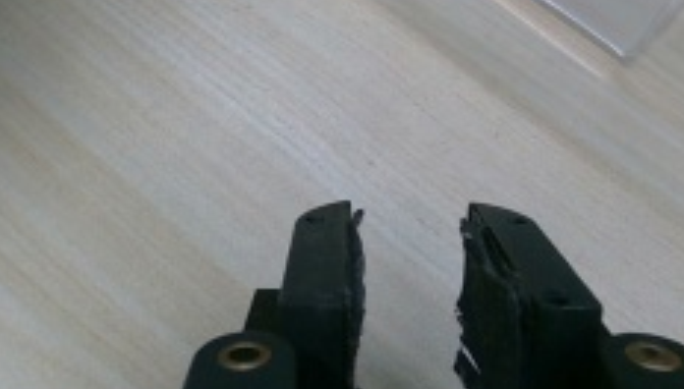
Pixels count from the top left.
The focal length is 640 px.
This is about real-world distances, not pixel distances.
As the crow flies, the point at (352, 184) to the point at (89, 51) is 7.5 centimetres.
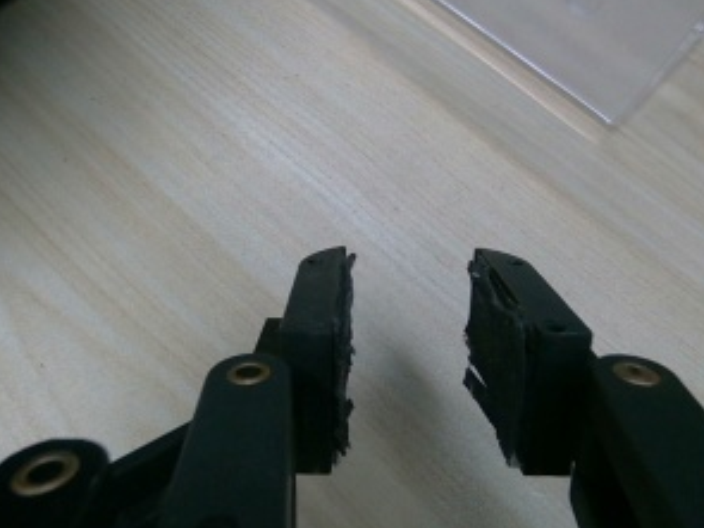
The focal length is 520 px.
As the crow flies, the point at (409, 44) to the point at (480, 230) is 7.2 centimetres.
